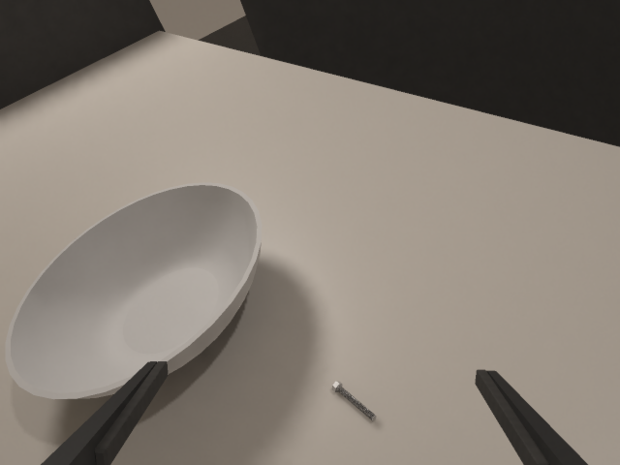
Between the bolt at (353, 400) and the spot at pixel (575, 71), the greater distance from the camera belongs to the spot at pixel (575, 71).
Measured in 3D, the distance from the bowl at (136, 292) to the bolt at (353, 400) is 179 mm.
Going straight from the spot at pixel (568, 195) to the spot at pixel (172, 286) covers 258 mm.
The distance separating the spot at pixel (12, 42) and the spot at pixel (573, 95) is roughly 1012 mm.
